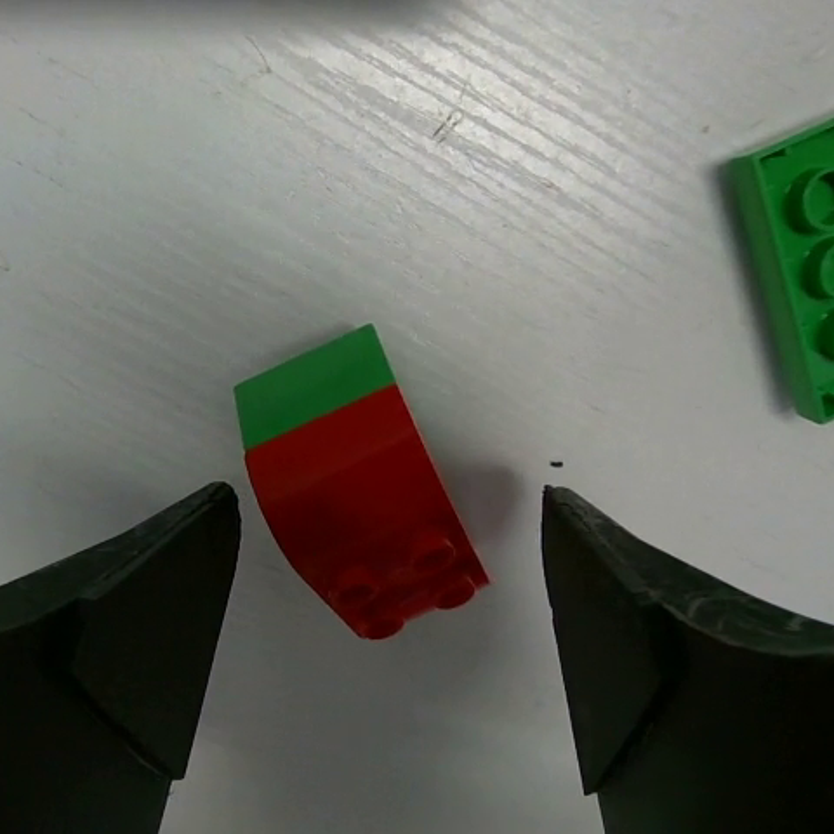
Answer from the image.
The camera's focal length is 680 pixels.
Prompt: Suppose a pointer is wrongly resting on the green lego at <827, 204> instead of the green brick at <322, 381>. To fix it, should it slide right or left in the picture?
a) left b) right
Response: a

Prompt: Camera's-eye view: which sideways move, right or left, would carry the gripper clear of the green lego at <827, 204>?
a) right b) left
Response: b

